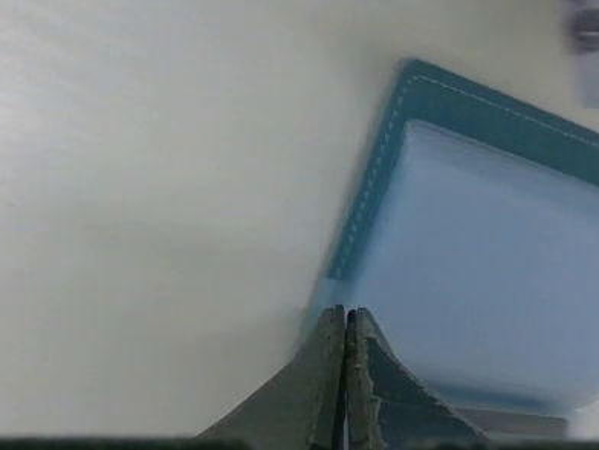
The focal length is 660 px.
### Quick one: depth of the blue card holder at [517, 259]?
Seen from the camera, the blue card holder at [517, 259] lies at a depth of 176 millimeters.

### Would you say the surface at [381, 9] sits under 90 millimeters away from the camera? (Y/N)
N

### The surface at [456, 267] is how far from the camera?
The surface at [456, 267] sits 172 millimeters from the camera.

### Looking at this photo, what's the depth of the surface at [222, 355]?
The distance from the camera to the surface at [222, 355] is 169 millimeters.

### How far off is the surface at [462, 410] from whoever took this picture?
The surface at [462, 410] appears at a camera distance of 183 millimeters.

